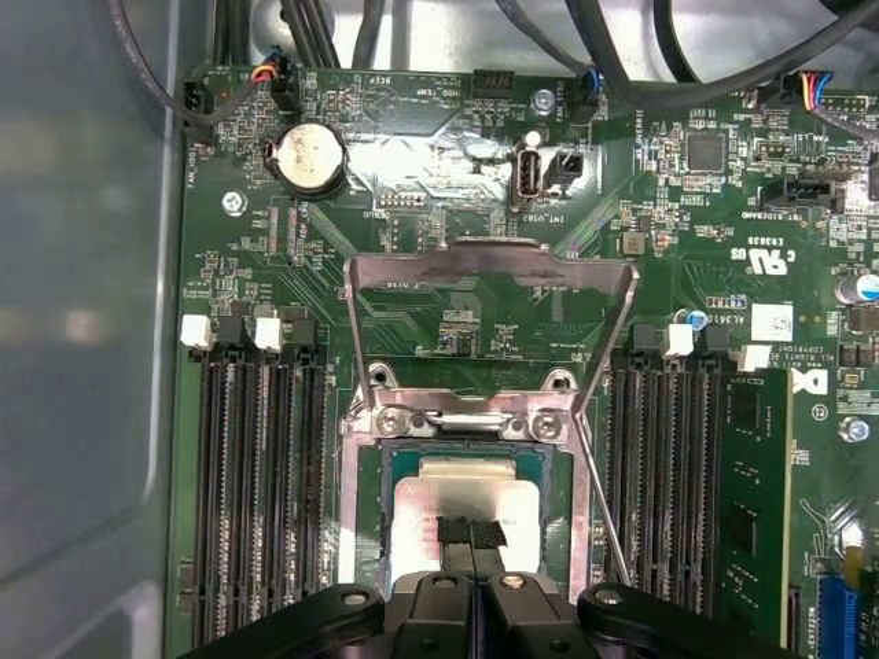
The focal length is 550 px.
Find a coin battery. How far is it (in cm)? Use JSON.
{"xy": [309, 154], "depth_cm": 16.5}
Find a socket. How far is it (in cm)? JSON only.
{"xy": [364, 510], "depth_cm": 16.7}
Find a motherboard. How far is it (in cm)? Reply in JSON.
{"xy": [414, 221], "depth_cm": 17.1}
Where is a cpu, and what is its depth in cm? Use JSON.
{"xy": [474, 492], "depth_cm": 16.1}
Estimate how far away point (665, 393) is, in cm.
16.7
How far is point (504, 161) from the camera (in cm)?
17.2
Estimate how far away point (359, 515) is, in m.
0.167
